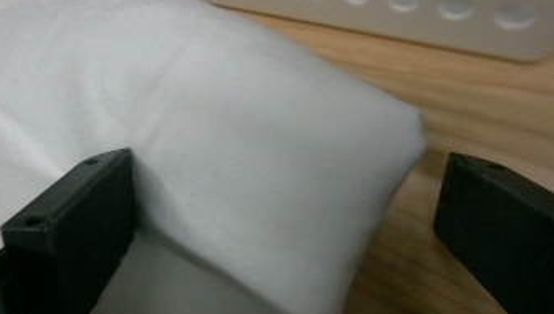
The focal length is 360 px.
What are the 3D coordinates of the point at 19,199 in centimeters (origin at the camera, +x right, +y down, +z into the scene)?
(-9.5, 1.6, 12.5)

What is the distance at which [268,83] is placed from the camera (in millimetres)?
99

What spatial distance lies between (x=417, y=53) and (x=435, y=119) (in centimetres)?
2.6

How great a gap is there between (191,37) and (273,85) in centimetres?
4.1

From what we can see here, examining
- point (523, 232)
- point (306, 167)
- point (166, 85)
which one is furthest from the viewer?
point (166, 85)

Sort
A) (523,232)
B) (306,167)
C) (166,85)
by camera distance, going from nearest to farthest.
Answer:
1. (523,232)
2. (306,167)
3. (166,85)

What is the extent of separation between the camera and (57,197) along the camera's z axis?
0.069 m

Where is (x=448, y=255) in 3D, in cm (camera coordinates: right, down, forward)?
(4.8, 2.7, 10.4)

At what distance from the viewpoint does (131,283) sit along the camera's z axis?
9.4 cm

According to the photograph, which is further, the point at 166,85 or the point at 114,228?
the point at 166,85

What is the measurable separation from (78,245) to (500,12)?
12.1cm

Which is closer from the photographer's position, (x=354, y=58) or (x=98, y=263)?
(x=98, y=263)

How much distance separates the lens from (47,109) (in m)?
0.133

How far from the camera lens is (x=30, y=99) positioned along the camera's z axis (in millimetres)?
136

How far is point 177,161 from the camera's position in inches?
4.07

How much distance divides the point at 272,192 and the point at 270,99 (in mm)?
25

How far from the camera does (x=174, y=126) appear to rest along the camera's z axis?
4.26 inches

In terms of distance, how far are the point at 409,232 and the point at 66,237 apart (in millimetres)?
89

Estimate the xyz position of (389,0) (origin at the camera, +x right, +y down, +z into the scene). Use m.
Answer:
(0.035, -0.049, 0.114)

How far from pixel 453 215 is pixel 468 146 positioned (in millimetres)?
37

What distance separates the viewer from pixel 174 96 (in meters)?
0.112

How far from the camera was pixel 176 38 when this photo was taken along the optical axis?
0.397 feet

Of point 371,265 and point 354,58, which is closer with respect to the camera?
point 371,265
